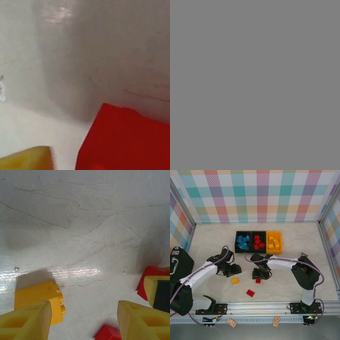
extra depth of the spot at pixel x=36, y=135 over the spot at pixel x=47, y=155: 28 millimeters
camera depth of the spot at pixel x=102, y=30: 84 millimeters
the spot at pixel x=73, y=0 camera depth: 82 millimeters
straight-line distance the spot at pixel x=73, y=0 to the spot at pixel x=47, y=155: 42 millimeters
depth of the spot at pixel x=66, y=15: 85 millimeters
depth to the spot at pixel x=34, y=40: 94 millimeters
